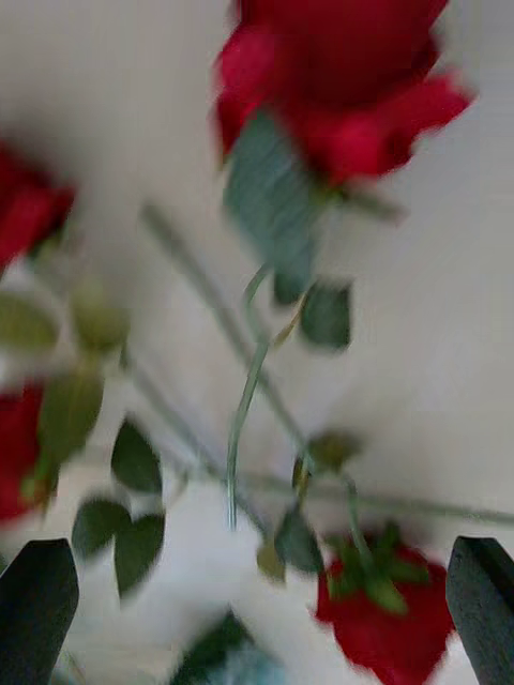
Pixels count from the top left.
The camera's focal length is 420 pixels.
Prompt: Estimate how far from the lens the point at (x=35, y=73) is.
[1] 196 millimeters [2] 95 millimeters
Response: [1]

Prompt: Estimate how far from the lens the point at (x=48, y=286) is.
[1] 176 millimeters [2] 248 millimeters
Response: [2]

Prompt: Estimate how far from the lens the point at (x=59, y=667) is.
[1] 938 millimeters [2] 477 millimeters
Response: [2]

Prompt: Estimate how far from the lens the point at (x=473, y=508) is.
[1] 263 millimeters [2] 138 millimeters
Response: [1]

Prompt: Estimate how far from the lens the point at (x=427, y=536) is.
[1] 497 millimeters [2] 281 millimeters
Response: [2]

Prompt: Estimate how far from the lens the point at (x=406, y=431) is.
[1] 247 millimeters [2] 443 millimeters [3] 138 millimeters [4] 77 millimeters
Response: [1]

